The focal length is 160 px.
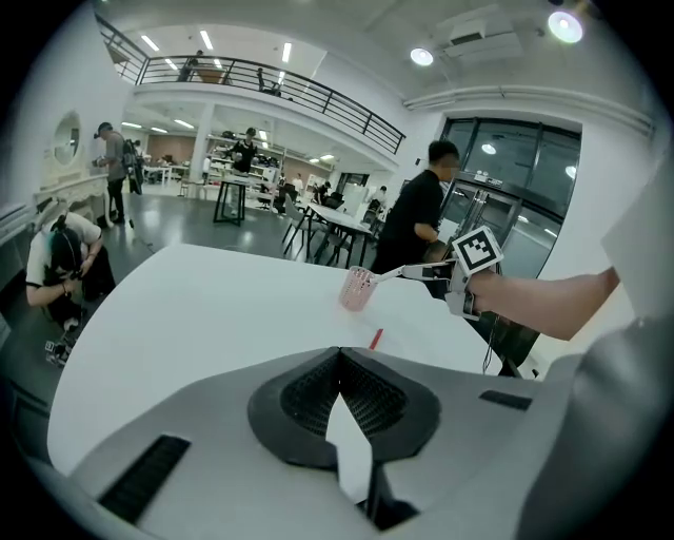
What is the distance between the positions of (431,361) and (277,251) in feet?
7.334

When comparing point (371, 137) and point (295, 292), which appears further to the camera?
point (371, 137)

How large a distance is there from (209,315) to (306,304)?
0.226 metres

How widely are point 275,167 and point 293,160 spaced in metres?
2.097

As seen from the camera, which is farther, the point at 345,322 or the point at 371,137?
the point at 371,137

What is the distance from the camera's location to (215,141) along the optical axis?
8.735 ft

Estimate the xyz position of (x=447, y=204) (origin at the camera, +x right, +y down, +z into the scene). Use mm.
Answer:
(2726, -1618, 3378)

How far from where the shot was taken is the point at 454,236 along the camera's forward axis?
3190 mm

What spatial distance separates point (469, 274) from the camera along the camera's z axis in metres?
0.220

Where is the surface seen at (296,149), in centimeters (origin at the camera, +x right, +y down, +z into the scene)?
(-153.9, -442.6, 499.9)

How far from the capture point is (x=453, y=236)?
3209 mm

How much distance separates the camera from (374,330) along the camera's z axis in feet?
1.306

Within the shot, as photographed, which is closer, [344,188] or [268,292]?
[268,292]

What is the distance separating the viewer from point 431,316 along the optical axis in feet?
1.863

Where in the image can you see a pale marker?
(388, 275)

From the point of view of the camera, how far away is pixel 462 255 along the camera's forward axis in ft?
0.757

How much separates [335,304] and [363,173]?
6453mm

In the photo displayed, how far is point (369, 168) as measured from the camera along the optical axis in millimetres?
5193
